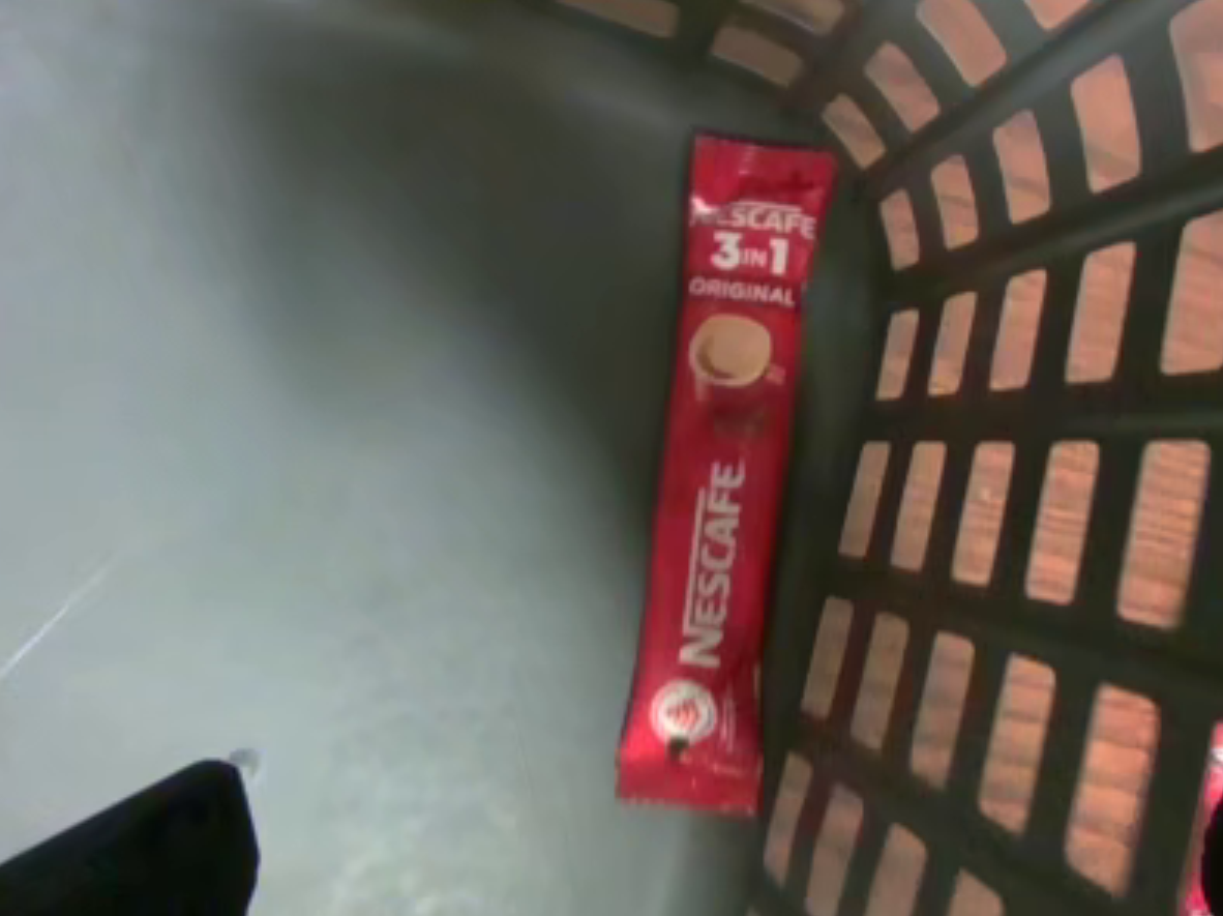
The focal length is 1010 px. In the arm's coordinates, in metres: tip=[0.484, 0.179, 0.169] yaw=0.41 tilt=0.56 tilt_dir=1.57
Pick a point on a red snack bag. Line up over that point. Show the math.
Red snack bag: pixel (758, 194)
Where the gripper would land: (568, 639)
Gap right in the image ≈ 0.041 m
Gap up in the image ≈ 0.103 m
Image right, in the arm's axes = (cos(yaw), sin(yaw)) = (cos(0.41), sin(0.41)) = (0.917, 0.399)
Image up, in the arm's axes = (-sin(yaw), cos(yaw)) = (-0.399, 0.917)
Move = gap right × image right + gap up × image up = 0.041 × (0.917, 0.399) + 0.103 × (-0.399, 0.917) = (-0.003, 0.111) m
Goal = tip + move = (0.484, 0.179) + (-0.003, 0.111) = (0.481, 0.290) m
Distance to move = √((-0.003)² + 0.111²) = 0.111 m
Lined up before moving (within 0.02 m)? 0.111 ≥ 0.02, so no
